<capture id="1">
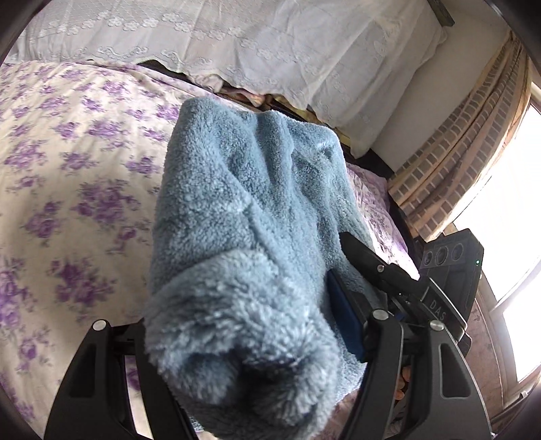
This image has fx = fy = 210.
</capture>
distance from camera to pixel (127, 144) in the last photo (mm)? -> 247
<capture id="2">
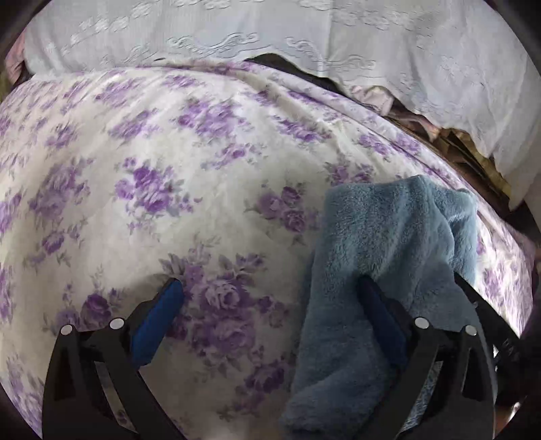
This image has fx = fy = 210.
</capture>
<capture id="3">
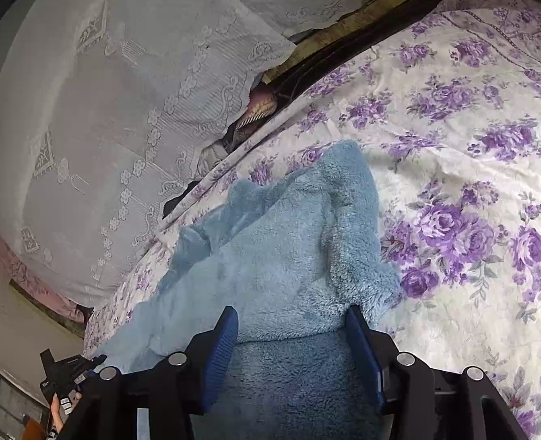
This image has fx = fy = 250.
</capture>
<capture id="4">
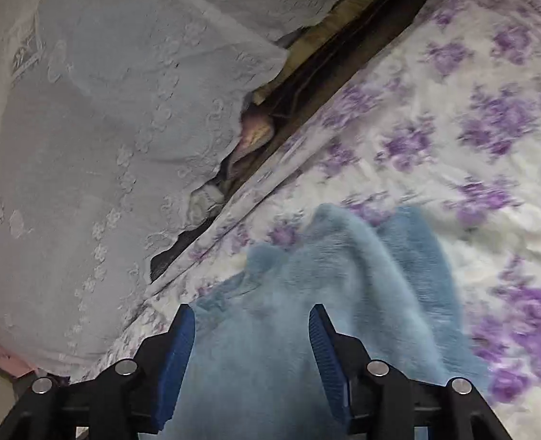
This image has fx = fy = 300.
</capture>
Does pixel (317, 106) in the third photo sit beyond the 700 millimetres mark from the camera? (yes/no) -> no
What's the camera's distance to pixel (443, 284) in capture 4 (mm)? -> 135
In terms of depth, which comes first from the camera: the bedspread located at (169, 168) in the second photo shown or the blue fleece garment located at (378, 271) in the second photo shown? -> blue fleece garment
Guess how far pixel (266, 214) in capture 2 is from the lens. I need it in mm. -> 147
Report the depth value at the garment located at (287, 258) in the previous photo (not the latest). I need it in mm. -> 159
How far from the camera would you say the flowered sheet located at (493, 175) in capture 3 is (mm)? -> 95
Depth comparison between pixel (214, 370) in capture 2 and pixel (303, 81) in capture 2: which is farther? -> pixel (303, 81) in capture 2
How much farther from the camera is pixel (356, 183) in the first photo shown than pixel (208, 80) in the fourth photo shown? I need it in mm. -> 211
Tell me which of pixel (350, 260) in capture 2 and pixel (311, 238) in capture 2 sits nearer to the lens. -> pixel (350, 260) in capture 2
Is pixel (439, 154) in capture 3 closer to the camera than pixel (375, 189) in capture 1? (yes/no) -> yes
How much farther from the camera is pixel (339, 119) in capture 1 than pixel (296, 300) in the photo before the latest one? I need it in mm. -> 604
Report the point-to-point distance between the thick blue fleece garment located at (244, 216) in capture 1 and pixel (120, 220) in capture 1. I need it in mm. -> 169
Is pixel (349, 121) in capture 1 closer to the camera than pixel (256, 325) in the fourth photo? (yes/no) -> no
